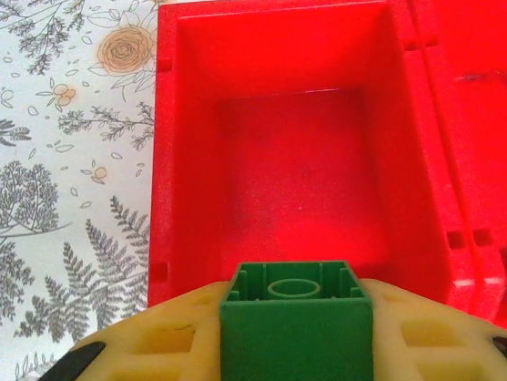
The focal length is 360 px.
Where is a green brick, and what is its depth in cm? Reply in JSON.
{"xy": [298, 319], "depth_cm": 7.0}
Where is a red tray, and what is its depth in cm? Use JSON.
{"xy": [299, 147], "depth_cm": 22.6}
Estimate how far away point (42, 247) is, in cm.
21.3
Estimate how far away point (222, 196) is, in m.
0.217
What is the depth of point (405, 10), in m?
0.167
